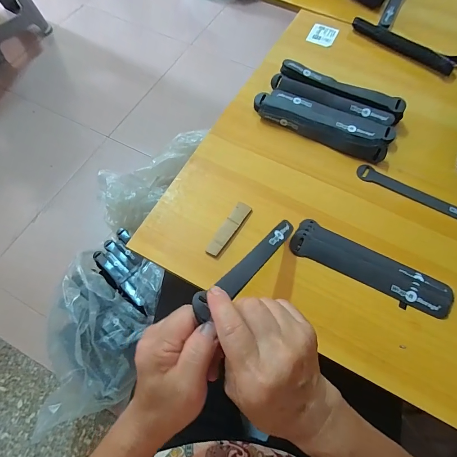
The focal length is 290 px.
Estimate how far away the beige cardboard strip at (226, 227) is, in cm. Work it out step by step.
Endpoints: (246, 204), (209, 255)
Real size ≈ 8.4 cm
Size in pixels = sqrt((246 - 209)^2 + (255 - 204)^2) = 63 px
Distance = focal length * real size / size in pixels = 290 * 8.4 / 63 = 38.7 cm
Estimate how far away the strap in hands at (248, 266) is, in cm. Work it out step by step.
Endpoints: (194, 317), (290, 224)
Real size ≈ 13.7 cm
Size in pixels = sqrt((290 - 194)^2 + (317 - 224)^2) = 134 px
Distance = focal length * real size / size in pixels = 290 * 13.7 / 134 = 29.6 cm
